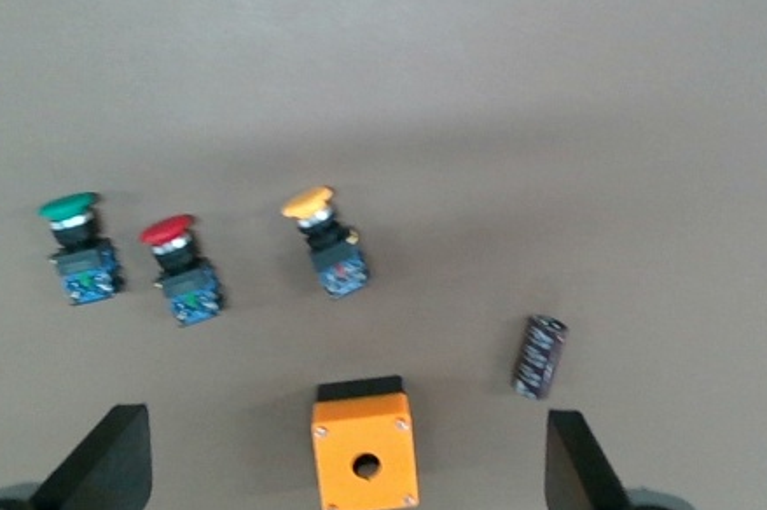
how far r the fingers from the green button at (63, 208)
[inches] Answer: 15.6in.
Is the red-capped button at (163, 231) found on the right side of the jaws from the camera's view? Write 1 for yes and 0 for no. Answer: 0
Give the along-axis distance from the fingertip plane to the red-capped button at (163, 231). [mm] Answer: 334mm.
